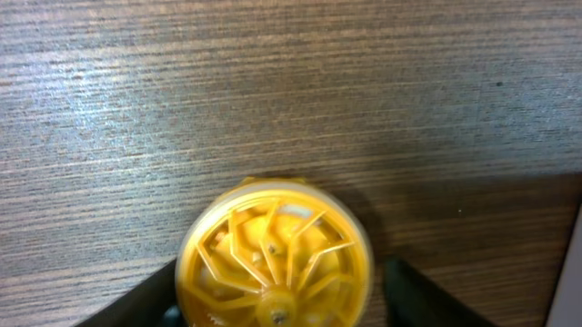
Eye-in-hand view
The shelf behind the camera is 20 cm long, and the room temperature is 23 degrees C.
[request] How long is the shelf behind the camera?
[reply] 20 cm
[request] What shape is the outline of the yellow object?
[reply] Round
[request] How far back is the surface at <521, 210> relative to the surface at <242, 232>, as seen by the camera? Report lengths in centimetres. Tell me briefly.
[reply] 2.7 centimeters, approximately.
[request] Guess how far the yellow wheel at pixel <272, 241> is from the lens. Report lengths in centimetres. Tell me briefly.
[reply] 7.9 centimeters or so.
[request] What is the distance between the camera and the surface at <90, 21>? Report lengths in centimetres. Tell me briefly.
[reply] Looks like 8.4 centimeters.
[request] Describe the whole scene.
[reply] A yellow plastic-looking object with thin raised ribs is near the bottom of the view, on a brown wood-grain surface. Blurry dark shapes are on either side of it at the bottom edge. Part of a grey object shows at the right edge.
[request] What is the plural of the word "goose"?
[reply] The plural of "goose" is "geese".
